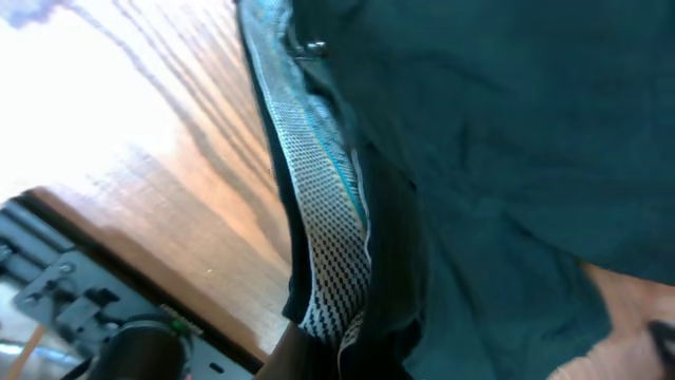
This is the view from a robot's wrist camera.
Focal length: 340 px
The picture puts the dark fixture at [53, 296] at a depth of 25 centimetres.
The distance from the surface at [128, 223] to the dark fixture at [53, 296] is 7 centimetres.
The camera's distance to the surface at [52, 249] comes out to 25 centimetres.
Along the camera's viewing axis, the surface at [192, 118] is 25 centimetres out.
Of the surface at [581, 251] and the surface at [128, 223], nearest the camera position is the surface at [128, 223].
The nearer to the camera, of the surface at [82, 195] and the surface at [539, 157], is the surface at [82, 195].
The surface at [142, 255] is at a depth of 28 centimetres.
